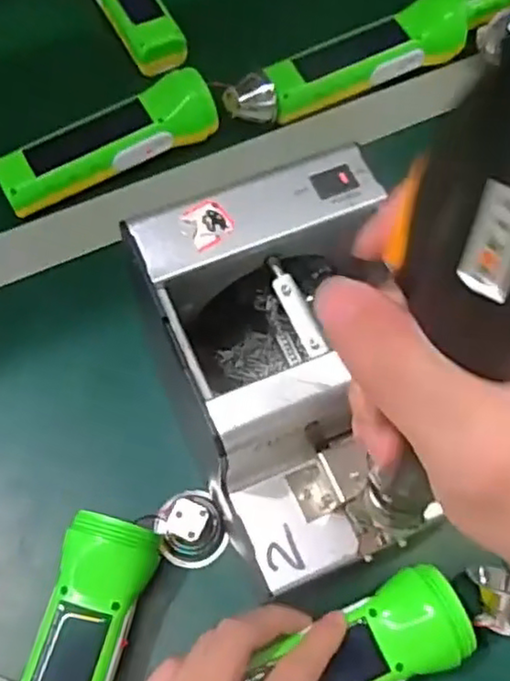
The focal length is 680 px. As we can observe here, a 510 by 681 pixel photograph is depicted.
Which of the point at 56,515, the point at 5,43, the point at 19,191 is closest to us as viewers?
the point at 56,515

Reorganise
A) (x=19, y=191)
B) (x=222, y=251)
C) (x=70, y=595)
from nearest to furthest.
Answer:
(x=222, y=251), (x=70, y=595), (x=19, y=191)

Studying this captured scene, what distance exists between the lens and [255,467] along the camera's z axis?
0.331 meters

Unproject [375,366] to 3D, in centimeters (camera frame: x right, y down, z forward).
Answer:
(3.3, 0.7, 18.4)

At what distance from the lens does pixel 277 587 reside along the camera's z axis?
1.025 feet

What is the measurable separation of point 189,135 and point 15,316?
18.8cm

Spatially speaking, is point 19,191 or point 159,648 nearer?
point 159,648

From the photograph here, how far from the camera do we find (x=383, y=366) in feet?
0.602

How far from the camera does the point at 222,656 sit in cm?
31.3

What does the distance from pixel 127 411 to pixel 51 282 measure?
0.102 meters

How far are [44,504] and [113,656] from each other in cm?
10.5

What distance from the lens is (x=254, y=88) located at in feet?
1.686

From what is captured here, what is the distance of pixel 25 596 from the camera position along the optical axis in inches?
15.08

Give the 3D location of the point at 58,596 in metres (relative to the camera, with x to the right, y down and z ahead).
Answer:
(-0.102, 0.132, 0.345)

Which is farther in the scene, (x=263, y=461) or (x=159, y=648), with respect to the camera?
(x=159, y=648)

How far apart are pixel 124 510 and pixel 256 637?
0.122 meters

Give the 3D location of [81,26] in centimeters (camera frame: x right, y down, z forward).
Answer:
(-17.9, -32.4, 70.8)

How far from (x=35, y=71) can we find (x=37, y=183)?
0.283 m

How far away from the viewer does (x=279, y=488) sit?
0.332 meters

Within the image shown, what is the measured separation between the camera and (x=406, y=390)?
0.182 m

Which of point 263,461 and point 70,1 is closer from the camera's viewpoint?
point 263,461

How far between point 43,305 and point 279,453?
0.200 m

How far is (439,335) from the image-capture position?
0.179 m
